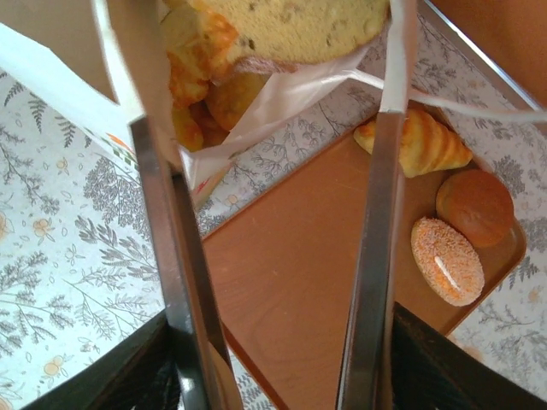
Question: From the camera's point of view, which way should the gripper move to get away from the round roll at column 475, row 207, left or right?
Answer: left

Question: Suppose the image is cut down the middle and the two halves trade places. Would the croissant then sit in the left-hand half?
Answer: yes

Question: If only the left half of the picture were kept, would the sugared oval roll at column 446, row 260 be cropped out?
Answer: yes

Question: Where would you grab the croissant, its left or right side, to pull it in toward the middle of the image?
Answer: left

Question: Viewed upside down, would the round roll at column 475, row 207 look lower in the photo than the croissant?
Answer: no

